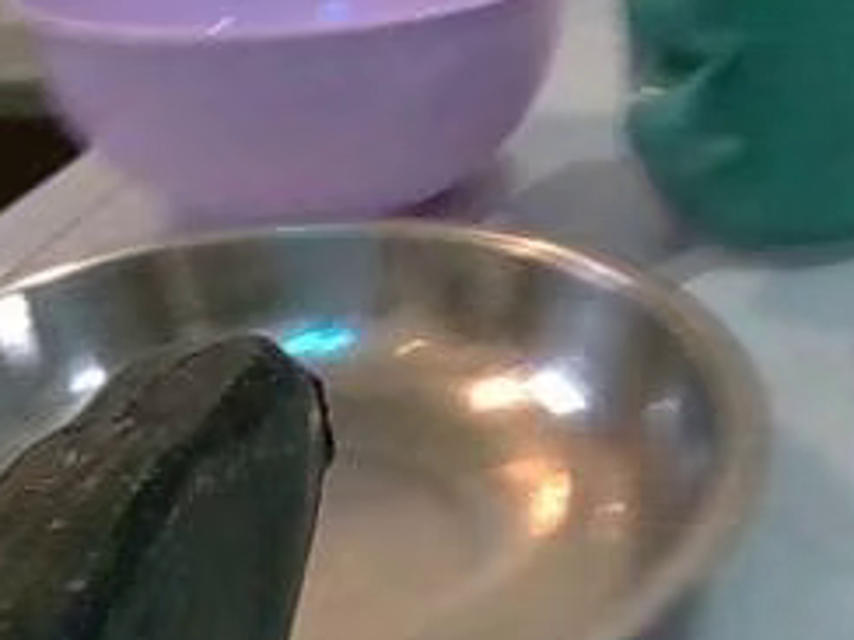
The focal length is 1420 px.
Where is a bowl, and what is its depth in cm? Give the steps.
Pixel: (309, 68)
Opposite edges: (49, 77), (546, 59)
Span in pixels = √((546 − 49)² + (77 − 59)²) = 497 px
True span ≈ 11.8 cm
Depth = focal length × true span ÷ span in pixels = 1420 × 11.8 ÷ 497 = 33.7 cm
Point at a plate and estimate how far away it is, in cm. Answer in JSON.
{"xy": [544, 410], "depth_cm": 26.8}
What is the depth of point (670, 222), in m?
0.37
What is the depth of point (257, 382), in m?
0.09
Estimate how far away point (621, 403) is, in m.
0.26
